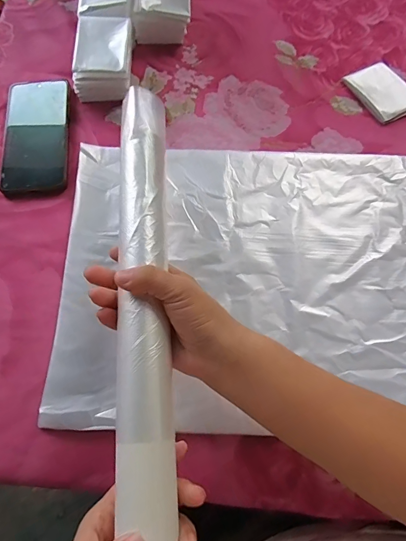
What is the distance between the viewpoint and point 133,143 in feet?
1.027

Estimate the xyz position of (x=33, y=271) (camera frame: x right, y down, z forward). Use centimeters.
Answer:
(-17.8, 0.1, 36.8)

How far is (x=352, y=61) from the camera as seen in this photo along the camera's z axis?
479 millimetres

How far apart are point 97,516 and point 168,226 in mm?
260

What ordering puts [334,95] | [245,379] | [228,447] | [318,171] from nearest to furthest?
[245,379] < [228,447] < [318,171] < [334,95]

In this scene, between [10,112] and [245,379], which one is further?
[10,112]

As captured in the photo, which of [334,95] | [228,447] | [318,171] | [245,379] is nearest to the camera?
[245,379]

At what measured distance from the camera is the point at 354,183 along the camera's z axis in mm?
407

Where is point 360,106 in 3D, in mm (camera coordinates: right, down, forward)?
(201, -210, 452)

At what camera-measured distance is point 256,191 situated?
1.315ft

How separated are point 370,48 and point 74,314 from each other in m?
0.515

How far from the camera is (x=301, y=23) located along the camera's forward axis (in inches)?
19.59

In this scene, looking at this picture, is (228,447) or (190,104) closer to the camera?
(228,447)

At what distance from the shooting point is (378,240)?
1.264ft

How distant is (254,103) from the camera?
446 millimetres

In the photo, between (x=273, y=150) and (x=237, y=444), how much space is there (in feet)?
1.063

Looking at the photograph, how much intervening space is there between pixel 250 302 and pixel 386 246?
0.161m

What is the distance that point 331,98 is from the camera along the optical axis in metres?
0.456

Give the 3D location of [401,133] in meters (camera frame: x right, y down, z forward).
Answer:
(0.247, -0.171, 0.443)

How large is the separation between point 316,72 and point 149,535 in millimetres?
527

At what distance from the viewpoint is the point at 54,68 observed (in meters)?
0.455

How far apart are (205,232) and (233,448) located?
0.695 feet

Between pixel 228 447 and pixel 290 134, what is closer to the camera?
pixel 228 447
